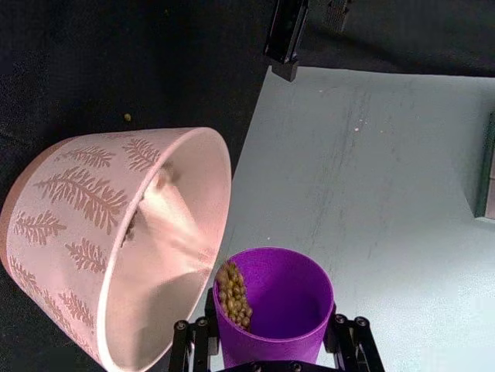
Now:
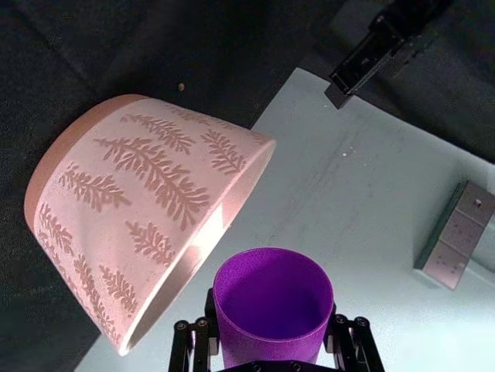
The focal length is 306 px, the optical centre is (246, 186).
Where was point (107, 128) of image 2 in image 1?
[42, 171]
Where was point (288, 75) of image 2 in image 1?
[263, 76]
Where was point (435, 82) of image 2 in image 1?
[420, 23]
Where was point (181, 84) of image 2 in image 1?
[127, 115]
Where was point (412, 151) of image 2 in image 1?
[426, 100]
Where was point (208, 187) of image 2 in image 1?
[126, 187]
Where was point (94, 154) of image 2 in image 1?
[35, 197]
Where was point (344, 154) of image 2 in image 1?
[356, 129]
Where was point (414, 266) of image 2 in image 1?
[474, 215]
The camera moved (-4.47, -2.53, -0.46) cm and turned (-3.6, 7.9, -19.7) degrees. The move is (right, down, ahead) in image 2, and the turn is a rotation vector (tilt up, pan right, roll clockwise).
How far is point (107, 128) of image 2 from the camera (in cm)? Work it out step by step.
Same point in image 1: (42, 171)
Lens distortion: small
Corrected for the turn = (42, 171) rotated by (3.6, -7.9, 19.7) degrees = (-5, 65)
Parallax in x = -5 - 107 = -112 px
Pixels from centre = -5 - 246 = -251 px
Depth = (focal length × move right - pixels from centre × move ahead) / parallax = (306 × (-4.47) - (-251) × (-0.46)) / (-112) = (-1367.82 - 115.46) / (-112) = -1483.28 / (-112) = 13.2 cm
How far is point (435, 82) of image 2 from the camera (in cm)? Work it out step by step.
Same point in image 1: (420, 23)
Lens distortion: small
Corrected for the turn = (420, 23) rotated by (3.6, -7.9, 19.7) degrees = (417, 70)
Parallax in x = 417 - 435 = -18 px
Pixels from centre = 417 - 246 = 171 px
Depth = (focal length × move right - pixels from centre × move ahead) / parallax = (306 × (-4.47) - 171 × (-0.46)) / (-18) = (-1367.82 - (-78.66)) / (-18) = -1289.16 / (-18) = 71.6 cm
